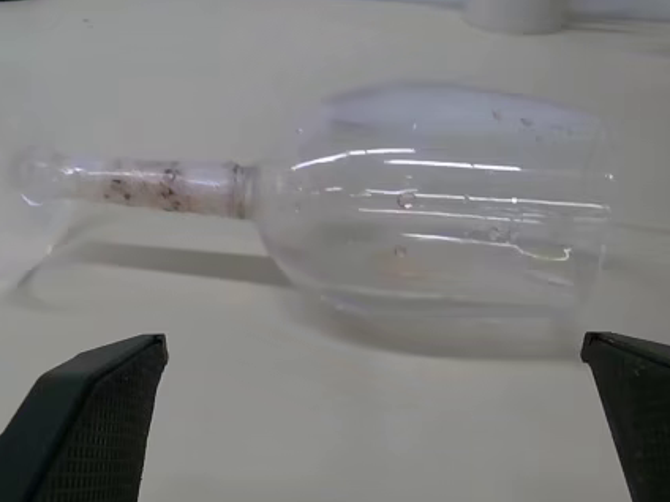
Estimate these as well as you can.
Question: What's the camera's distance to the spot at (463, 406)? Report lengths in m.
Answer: Close to 0.168 m.

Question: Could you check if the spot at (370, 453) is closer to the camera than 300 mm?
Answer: Yes.

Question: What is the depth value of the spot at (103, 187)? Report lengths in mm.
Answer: Estimated at 203 mm.

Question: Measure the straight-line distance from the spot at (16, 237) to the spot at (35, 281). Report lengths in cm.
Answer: Approximately 2.2 cm.

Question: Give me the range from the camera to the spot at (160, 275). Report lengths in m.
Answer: Around 0.215 m.

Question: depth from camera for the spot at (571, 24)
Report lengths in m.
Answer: Looks like 0.549 m.

